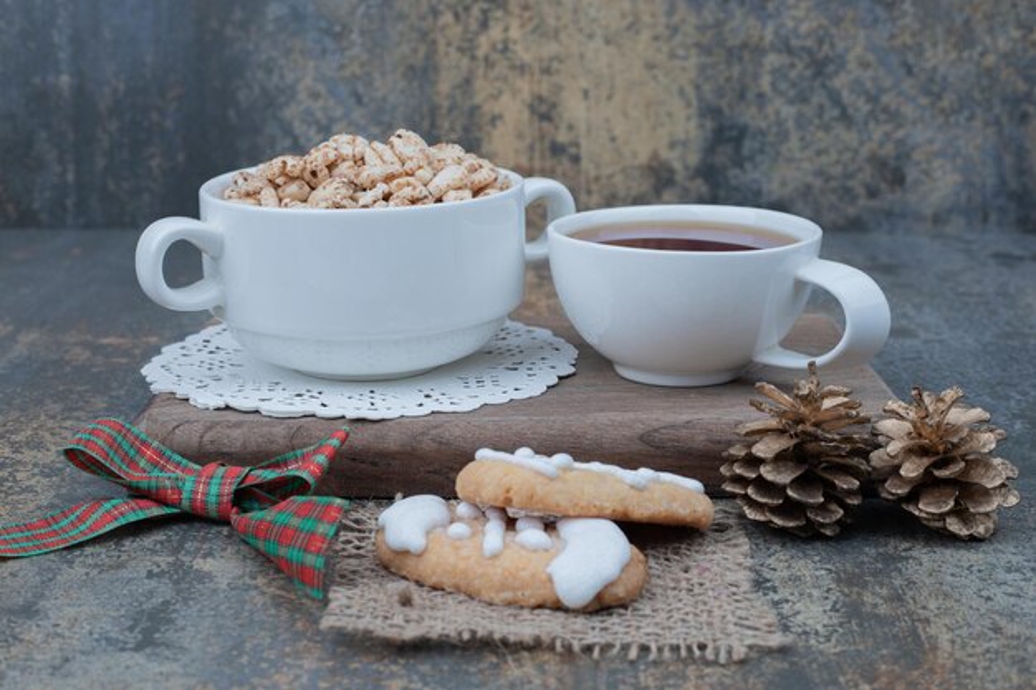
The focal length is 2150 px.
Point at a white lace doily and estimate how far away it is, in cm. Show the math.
Pixel: (323, 397)
Opposite edges: (148, 381), (575, 371)
Apparent size = √((575 - 148)² + (381 - 371)²) = 427 px
Physical size ≈ 15.9 cm
Distance = focal length × physical size / apparent size = 2150 × 15.9 / 427 = 80.1 cm
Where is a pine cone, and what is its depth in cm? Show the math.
Pixel: (801, 459)
Opposite edges: (778, 527), (815, 363)
Apparent size = √((815 - 778)² + (527 - 363)²) = 168 px
Physical size ≈ 5.6 cm
Distance = focal length × physical size / apparent size = 2150 × 5.6 / 168 = 71.7 cm
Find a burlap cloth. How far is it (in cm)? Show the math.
Pixel: (649, 627)
Opposite edges: (328, 598), (768, 604)
Apparent size = √((768 - 328)² + (604 - 598)²) = 440 px
Physical size ≈ 13.4 cm
Distance = focal length × physical size / apparent size = 2150 × 13.4 / 440 = 65.5 cm
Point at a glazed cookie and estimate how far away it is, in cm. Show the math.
Pixel: (508, 556)
Opposite edges: (379, 533), (644, 576)
Apparent size = √((644 - 379)² + (576 - 533)²) = 268 px
Physical size ≈ 8.3 cm
Distance = focal length × physical size / apparent size = 2150 × 8.3 / 268 = 66.6 cm
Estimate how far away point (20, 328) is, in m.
0.995
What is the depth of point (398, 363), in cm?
78.7
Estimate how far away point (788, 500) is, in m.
0.717
